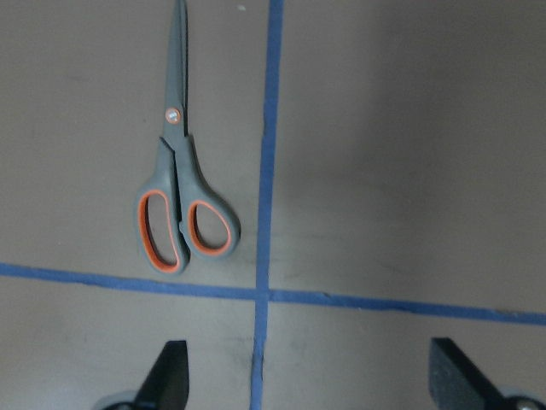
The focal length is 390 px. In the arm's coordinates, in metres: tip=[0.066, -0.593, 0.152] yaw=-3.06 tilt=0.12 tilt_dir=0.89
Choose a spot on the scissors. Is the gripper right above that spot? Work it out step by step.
Scissors: pixel (177, 179)
Where the gripper would land: (306, 245)
Error right in the image ~ -0.099 m
Error up in the image ~ 0.051 m
Image right, in the arm's axes = (cos(yaw), sin(yaw)) = (cos(-3.06), sin(-3.06)) = (-0.997, -0.082)
Image up, in the arm's axes = (-sin(yaw), cos(yaw)) = (0.082, -0.997)
Move = error right * image right + error up * image up = -0.099 * (-0.997, -0.082) + 0.051 * (0.082, -0.997) = (0.103, -0.043) m
New position = tip + move = (0.066, -0.593) + (0.103, -0.043) = (0.169, -0.636) m
Distance to move = sqrt(0.103**2 + (-0.043)**2) = 0.112 m
Lined up (within 0.02 m)? 0.112 >= 0.02, so no
